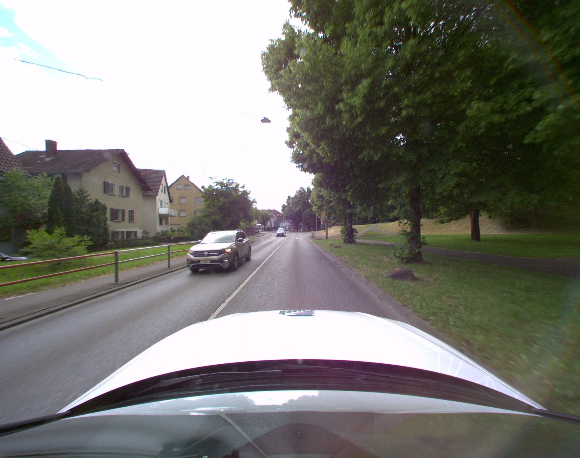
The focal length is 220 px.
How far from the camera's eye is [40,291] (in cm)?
536

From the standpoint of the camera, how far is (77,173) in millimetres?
18649

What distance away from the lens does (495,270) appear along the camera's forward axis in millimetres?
6474

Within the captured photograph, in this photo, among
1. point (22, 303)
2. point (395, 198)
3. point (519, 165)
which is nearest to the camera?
point (22, 303)

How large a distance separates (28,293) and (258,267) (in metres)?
6.01

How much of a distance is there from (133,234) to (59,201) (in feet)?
33.3

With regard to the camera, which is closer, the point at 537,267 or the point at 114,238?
the point at 537,267

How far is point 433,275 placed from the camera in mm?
6010

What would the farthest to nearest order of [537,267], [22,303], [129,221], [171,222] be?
[171,222] > [129,221] > [537,267] > [22,303]

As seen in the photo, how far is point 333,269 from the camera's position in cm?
788

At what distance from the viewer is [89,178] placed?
2011cm

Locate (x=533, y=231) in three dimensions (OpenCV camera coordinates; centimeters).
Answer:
(2546, 43, 2308)

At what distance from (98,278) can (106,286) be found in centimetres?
167

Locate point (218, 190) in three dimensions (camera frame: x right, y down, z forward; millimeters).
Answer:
(-8583, -4163, 24724)

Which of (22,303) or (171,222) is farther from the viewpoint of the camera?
(171,222)

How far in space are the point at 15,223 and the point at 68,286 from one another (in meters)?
14.6

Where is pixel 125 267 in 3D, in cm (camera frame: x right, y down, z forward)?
(-653, 152, 841)

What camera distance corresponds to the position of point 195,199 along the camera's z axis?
145 ft

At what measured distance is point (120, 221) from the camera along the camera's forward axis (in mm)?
23478

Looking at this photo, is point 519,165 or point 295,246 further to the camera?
point 295,246

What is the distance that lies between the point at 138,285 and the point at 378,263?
24.8ft

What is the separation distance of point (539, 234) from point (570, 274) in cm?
2008

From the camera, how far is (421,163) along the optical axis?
597 cm
